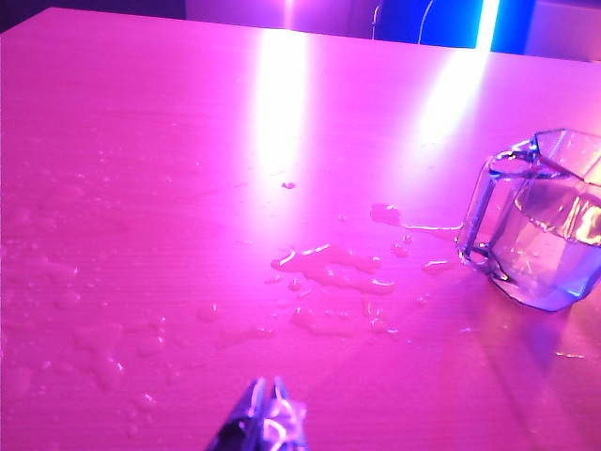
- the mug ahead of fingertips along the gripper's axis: 16.2 centimeters
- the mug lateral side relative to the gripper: right
